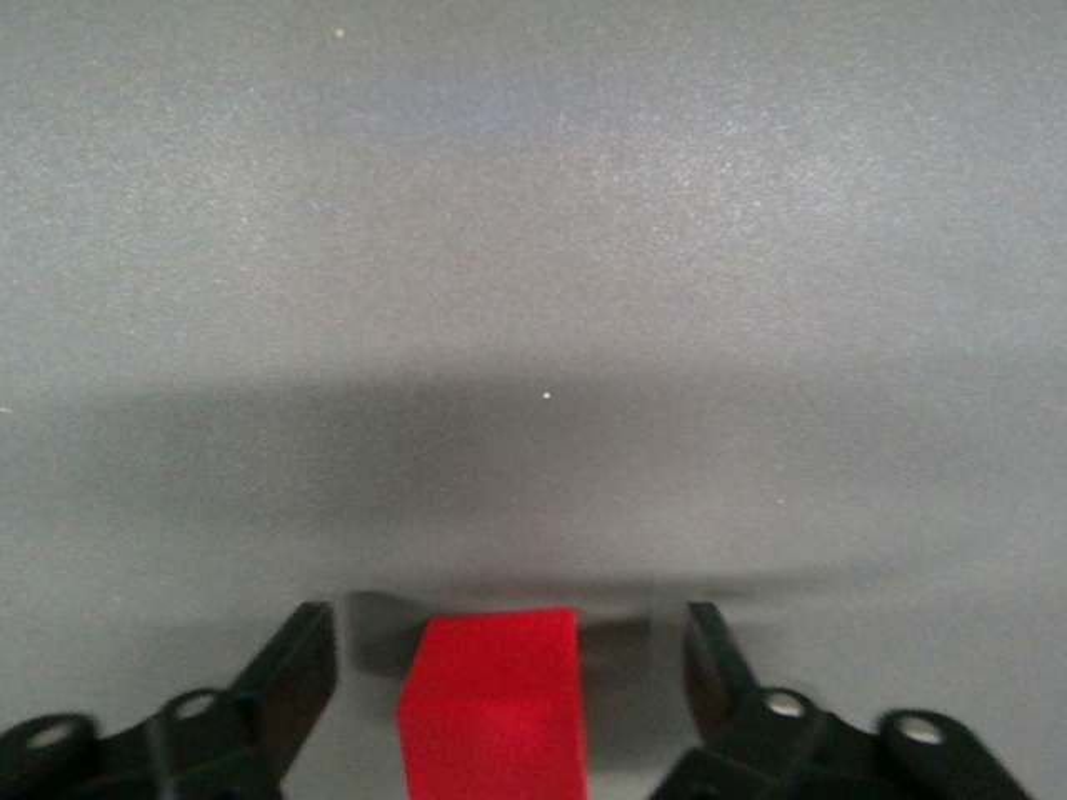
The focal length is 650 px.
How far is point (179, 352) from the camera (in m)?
0.14
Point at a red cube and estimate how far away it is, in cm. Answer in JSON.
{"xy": [492, 700], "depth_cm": 12.1}
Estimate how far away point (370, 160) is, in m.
0.14
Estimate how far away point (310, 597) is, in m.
0.15
